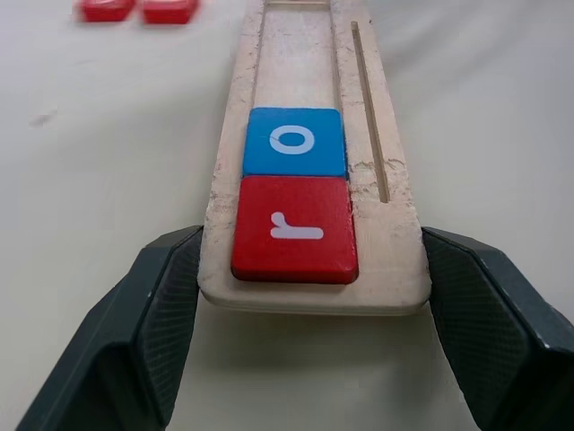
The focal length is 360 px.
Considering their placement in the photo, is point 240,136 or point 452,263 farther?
point 240,136

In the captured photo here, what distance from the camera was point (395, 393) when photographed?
8.6cm

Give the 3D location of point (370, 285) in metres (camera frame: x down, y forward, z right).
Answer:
(0.016, 0.083, 0.020)

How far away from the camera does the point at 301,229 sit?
0.296ft

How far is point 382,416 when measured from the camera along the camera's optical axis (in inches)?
3.27

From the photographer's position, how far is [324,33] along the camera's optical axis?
0.507 ft

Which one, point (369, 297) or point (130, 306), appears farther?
point (369, 297)

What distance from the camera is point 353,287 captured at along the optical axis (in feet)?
0.275

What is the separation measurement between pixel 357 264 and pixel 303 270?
0.013 m

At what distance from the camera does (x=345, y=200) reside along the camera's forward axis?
9.6 centimetres

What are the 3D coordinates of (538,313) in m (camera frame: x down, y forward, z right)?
(0.017, 0.061, 0.044)

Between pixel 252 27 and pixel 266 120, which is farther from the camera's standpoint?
pixel 252 27

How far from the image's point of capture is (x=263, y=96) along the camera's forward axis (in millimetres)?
131

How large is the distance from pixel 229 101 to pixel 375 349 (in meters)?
0.096

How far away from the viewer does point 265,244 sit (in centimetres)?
8.2

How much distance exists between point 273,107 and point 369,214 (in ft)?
0.159

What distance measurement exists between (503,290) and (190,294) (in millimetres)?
65

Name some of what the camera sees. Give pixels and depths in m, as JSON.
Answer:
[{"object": "wooden tray", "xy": [372, 215], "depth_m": 0.096}]
